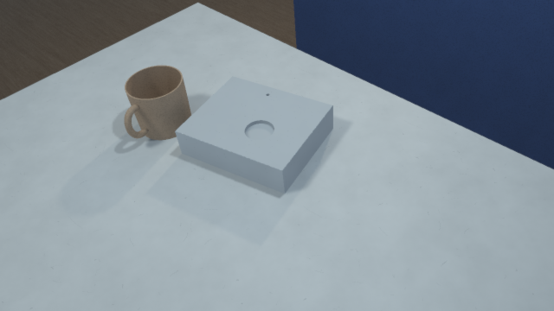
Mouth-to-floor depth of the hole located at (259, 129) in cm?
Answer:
Approx. 0.6 cm.
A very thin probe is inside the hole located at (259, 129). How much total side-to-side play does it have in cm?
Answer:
Approx. 4.1 cm.
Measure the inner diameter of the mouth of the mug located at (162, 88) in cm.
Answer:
Approx. 8.1 cm.
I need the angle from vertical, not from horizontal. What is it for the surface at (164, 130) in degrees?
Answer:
Approx. 2°.
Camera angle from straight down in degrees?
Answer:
Approx. 46°.
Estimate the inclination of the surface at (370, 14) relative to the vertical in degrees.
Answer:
Approx. 0°.
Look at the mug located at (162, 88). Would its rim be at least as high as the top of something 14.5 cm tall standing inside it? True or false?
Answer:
False.
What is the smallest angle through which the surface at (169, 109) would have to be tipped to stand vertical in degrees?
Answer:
Approx. 1°.
